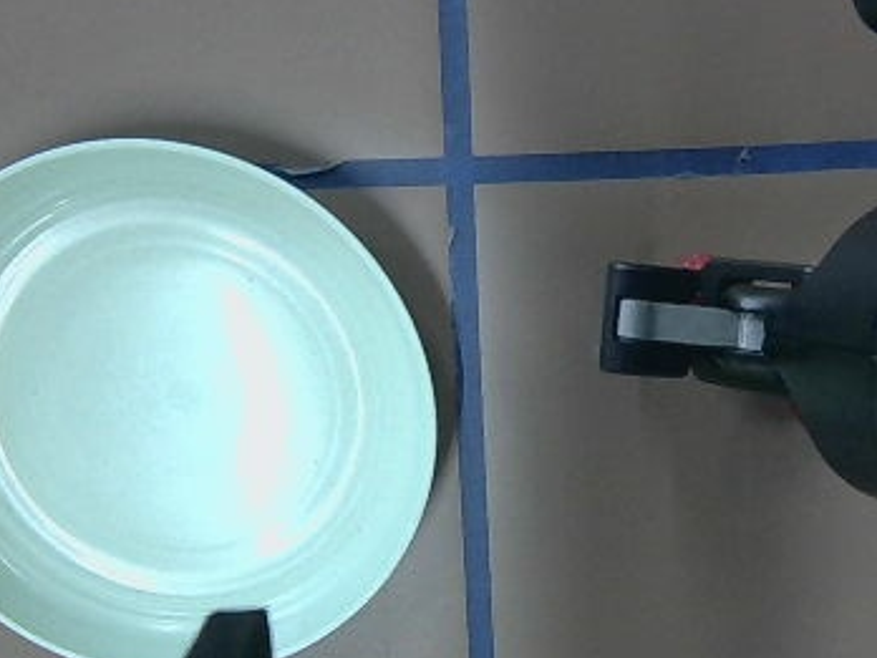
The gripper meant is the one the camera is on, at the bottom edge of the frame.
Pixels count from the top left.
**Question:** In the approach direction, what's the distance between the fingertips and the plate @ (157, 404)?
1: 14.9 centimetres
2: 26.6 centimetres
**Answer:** 2

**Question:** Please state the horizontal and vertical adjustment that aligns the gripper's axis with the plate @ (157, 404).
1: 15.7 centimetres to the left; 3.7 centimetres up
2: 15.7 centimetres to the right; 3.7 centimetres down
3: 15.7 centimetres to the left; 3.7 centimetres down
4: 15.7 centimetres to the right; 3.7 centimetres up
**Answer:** 3

